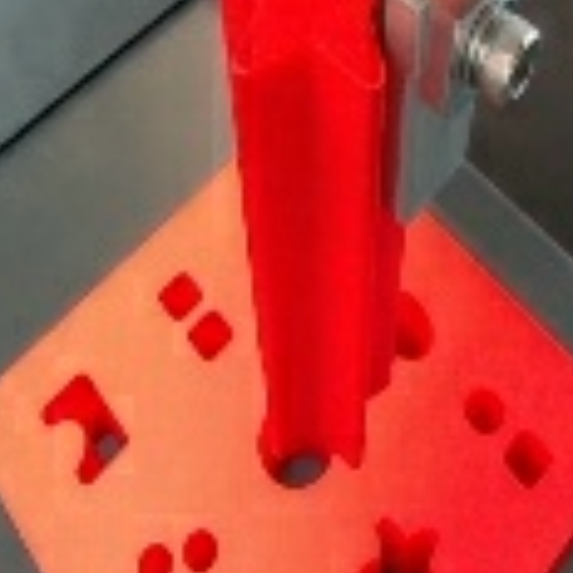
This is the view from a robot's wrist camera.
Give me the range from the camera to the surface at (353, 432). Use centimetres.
18.1 cm.
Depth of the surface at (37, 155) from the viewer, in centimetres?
51.2 cm.
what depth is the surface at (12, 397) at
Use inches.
15.0 in.
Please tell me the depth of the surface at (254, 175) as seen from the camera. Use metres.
0.132 m.
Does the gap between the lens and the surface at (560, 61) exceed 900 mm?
No.
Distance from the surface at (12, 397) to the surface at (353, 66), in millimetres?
309 mm.
